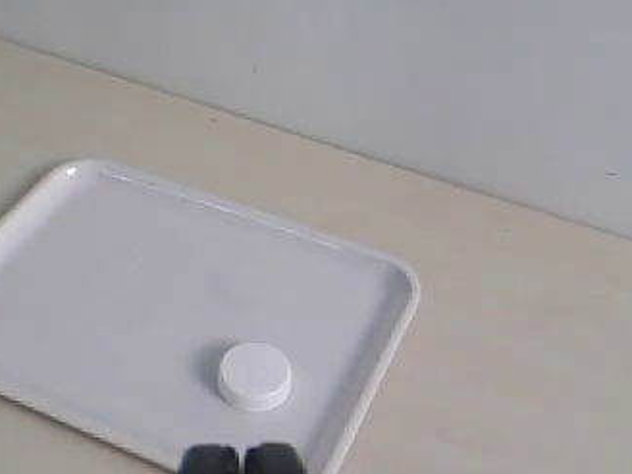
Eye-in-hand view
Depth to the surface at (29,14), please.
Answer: Its depth is about 74.0 cm.
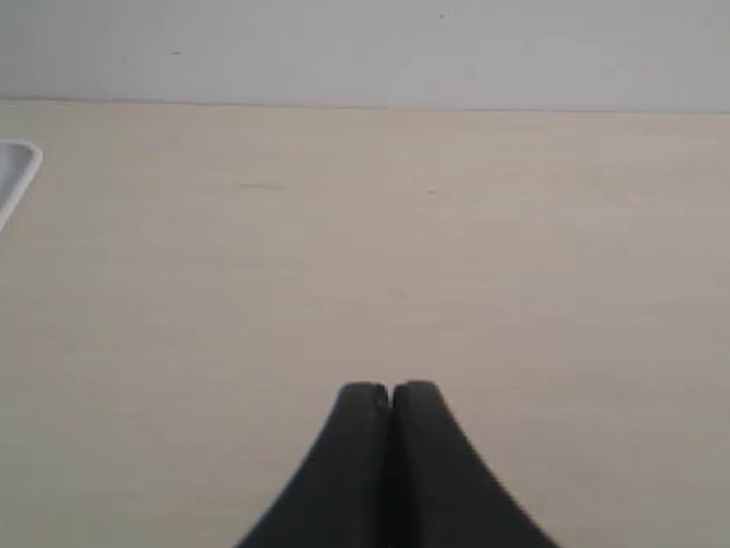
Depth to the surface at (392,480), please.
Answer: Its depth is about 10.1 cm.
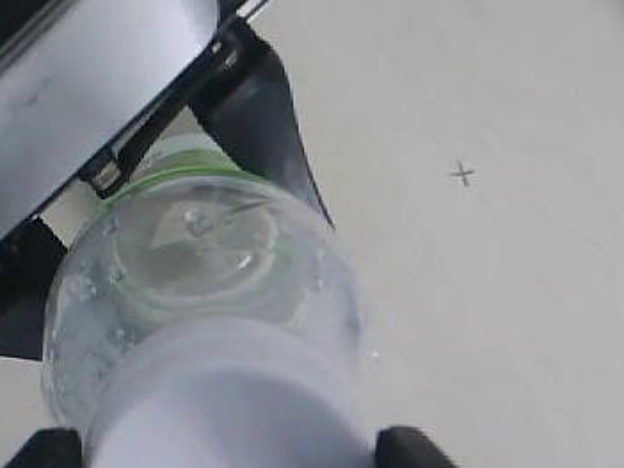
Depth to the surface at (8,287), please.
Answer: Its depth is about 22.6 cm.
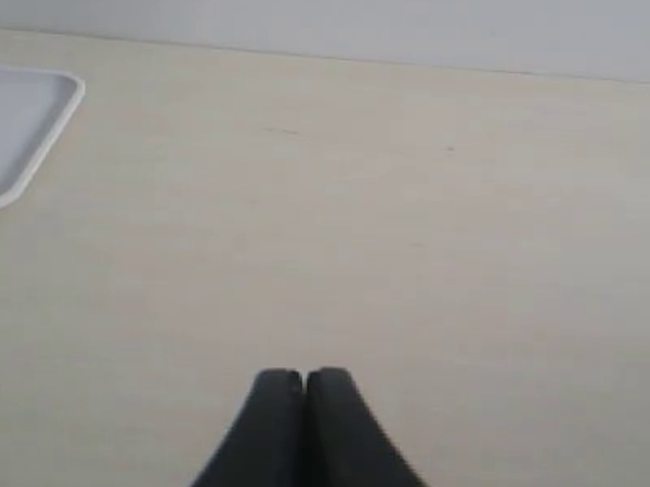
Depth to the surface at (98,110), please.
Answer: Its depth is about 57.0 cm.
